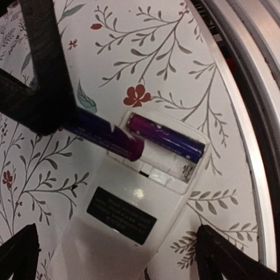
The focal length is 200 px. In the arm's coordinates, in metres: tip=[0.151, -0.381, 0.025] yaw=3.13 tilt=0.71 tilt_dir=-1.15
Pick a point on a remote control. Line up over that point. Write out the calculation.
Remote control: at (124, 221)
Spot straight below the gripper: (120, 235)
Offset right in the image ≈ 0.002 m
Offset up in the image ≈ 0.008 m
Image right, in the arm's axes = (cos(yaw), sin(yaw)) = (cos(3.13), sin(3.13)) = (-1.000, 0.012)
Image up, in the arm's axes = (-sin(yaw), cos(yaw)) = (-0.012, -1.000)
Move = offset right × image right + offset up × image up = 0.002 × (-1.000, 0.012) + 0.008 × (-0.012, -1.000) = (-0.002, -0.008) m
Goal = tip + move = (0.151, -0.381) + (-0.002, -0.008) = (0.149, -0.389) m
Length of the move = √((-0.002)² + (-0.008)²) = 0.008 m
Lined up to begin with (within 0.02 m)? 0.008 < 0.02, so yes
